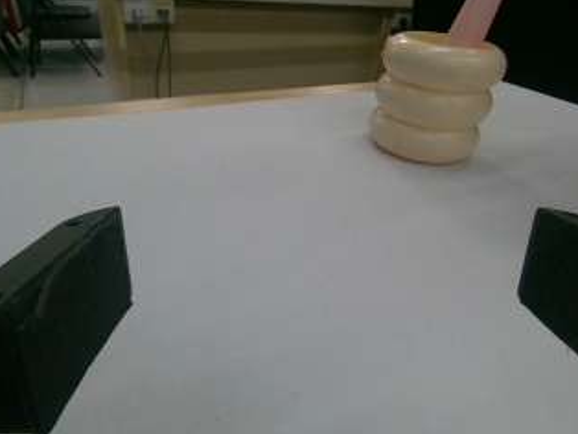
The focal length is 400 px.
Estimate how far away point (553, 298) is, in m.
0.09
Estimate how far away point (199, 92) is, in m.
1.60
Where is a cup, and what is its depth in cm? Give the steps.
Location: (435, 100)
Edges: (424, 160), (447, 47)
Apparent size = √((447 - 424)² + (160 - 47)²) = 115 px
Actual size ≈ 9.4 cm
Depth = focal length × actual size / apparent size = 400 × 9.4 / 115 = 32.7 cm
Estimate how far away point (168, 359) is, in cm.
17.3
